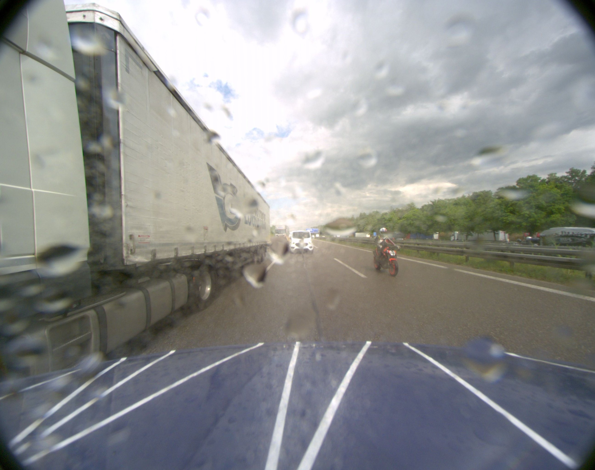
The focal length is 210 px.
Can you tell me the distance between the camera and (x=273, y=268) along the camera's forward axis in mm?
10775

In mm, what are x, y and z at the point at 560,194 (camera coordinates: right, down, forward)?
(41796, -6855, 33345)

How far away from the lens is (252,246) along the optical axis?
912 cm

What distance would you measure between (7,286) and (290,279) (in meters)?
6.83

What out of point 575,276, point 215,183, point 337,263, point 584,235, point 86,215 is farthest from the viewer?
point 584,235

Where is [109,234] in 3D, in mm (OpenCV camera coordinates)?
(-2023, -29, 2237)

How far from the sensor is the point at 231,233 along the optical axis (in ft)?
21.1

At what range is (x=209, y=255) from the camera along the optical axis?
4731mm

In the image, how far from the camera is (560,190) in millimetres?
34167

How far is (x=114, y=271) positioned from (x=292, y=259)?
11938mm

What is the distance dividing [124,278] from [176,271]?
5.94 feet

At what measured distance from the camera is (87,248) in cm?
207

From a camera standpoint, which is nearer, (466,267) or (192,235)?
(192,235)

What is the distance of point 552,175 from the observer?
7071cm

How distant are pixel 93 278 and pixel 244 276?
6.77m

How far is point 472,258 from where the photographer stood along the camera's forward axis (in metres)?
9.04

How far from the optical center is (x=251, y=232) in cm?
911

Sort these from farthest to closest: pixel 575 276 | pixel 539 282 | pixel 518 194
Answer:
pixel 518 194 → pixel 539 282 → pixel 575 276

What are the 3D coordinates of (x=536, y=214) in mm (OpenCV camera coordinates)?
(36758, -3579, 32299)

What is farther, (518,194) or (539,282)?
(518,194)

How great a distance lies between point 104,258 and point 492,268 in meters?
11.1

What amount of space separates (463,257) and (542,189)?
130ft

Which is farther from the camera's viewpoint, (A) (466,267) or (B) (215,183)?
(A) (466,267)
